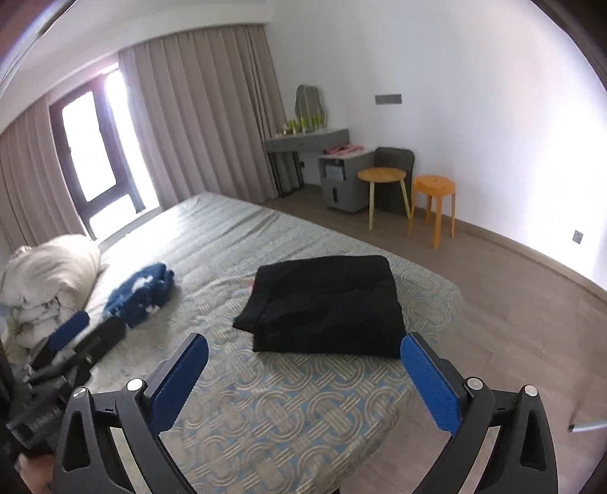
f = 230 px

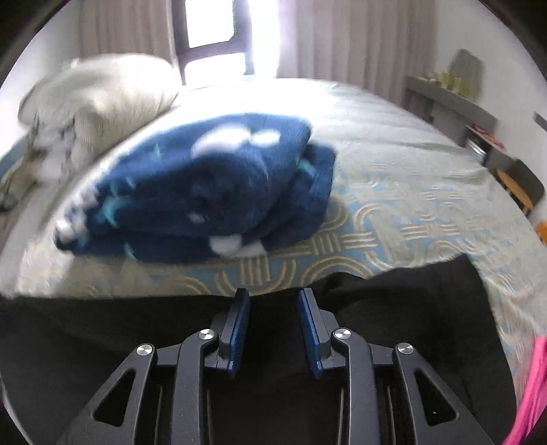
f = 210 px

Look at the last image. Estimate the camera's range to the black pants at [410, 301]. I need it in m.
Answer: Around 0.11 meters.
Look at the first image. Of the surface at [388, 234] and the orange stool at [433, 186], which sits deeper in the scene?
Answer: The surface at [388, 234] lies farther out.
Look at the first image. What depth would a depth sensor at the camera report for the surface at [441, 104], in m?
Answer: It's about 1.15 meters away.
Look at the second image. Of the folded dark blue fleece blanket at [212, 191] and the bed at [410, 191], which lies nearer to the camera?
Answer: The folded dark blue fleece blanket is closer.
